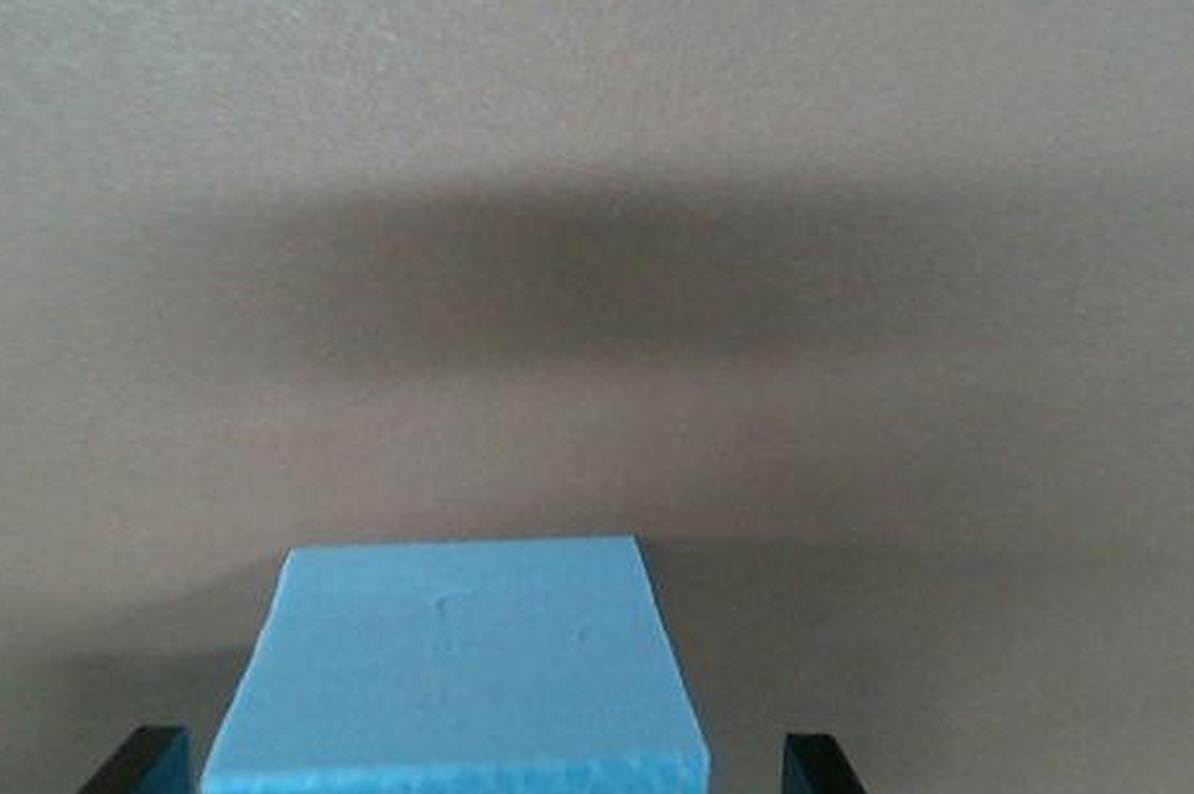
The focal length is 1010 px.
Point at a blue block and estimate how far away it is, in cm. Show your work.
Position in the image: (455, 782)
Endpoints: (208, 760), (707, 760)
Apparent span = 707 − 208 = 499 px
True span ≈ 5.9 cm
Distance from the camera = focal length × true span ÷ apparent span = 1010 × 5.9 ÷ 499 = 11.9 cm
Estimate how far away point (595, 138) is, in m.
0.159
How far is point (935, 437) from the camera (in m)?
0.180
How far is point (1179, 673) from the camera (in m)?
0.200
